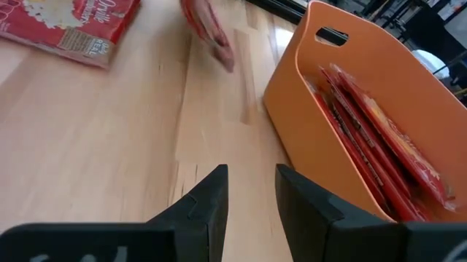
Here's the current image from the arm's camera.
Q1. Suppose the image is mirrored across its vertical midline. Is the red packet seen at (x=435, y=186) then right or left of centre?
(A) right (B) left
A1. (B)

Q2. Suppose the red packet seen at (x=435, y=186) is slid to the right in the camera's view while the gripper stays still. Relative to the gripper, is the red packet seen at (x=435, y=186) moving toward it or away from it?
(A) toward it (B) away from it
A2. (B)

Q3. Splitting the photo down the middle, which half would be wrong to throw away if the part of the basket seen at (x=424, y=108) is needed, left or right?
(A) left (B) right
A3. (B)

